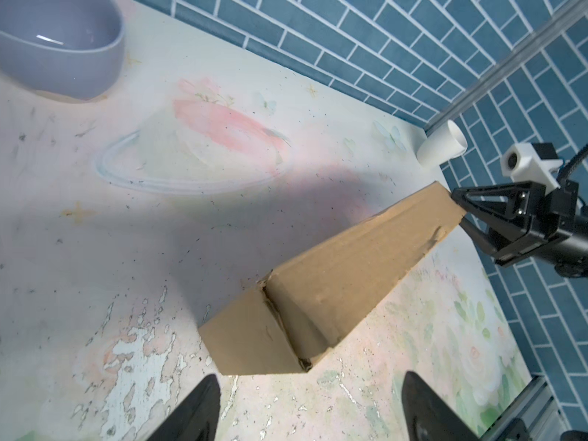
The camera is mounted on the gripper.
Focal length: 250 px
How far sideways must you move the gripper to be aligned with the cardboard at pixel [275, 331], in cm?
left 1.9
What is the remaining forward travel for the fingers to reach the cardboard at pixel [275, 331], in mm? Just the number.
36
